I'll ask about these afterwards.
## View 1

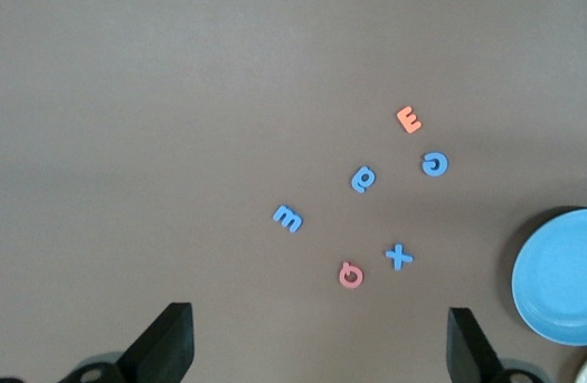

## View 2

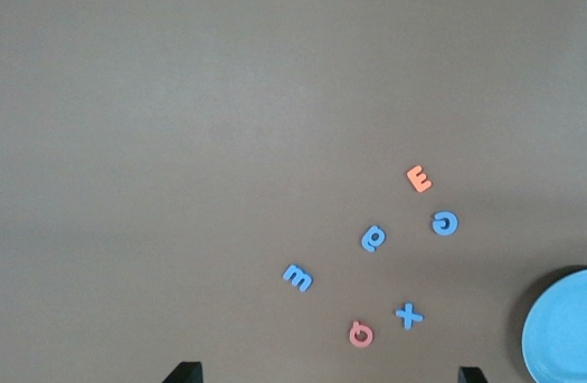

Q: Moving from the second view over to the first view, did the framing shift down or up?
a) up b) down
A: b)
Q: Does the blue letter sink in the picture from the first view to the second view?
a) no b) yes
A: b)
